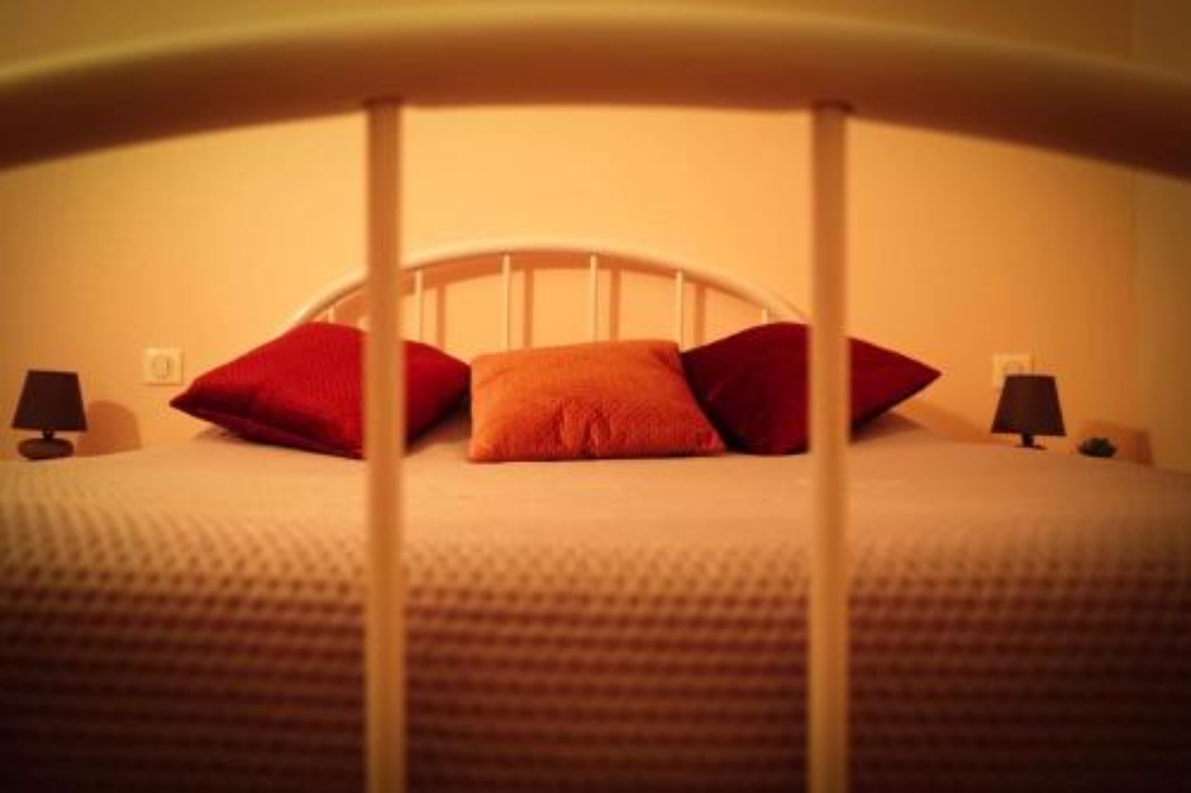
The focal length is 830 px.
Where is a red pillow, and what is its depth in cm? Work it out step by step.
Position in the image: (317, 389)
Edge pixels: (170, 403), (465, 382)
Apparent size = √((465 - 170)² + (403 - 382)²) = 296 px
True size ≈ 49.7 cm
Depth = focal length · true size / apparent size = 830 · 49.7 / 296 = 139.4 cm
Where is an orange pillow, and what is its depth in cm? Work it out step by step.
Position in the image: (587, 403)
Edge pixels: (472, 403), (701, 410)
Apparent size = √((701 - 472)² + (410 - 403)²) = 229 px
True size ≈ 38.1 cm
Depth = focal length · true size / apparent size = 830 · 38.1 / 229 = 138.1 cm
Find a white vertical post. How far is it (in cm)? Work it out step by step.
Position in the image: (506, 298)
Edge pixels: (506, 253), (508, 348)
Apparent size = √((508 - 506)² + (348 - 253)²) = 95 px
True size ≈ 21.3 cm
Depth = focal length · true size / apparent size = 830 · 21.3 / 95 = 186.1 cm
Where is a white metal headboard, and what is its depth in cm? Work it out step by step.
Position in the image: (565, 251)
Edge pixels: (313, 298), (803, 317)
Apparent size = √((803 - 313)² + (317 - 298)²) = 490 px
True size ≈ 109.3 cm
Depth = focal length · true size / apparent size = 830 · 109.3 / 490 = 185.1 cm
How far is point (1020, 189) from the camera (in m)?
1.90
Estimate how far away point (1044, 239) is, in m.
1.90
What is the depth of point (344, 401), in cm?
138.0
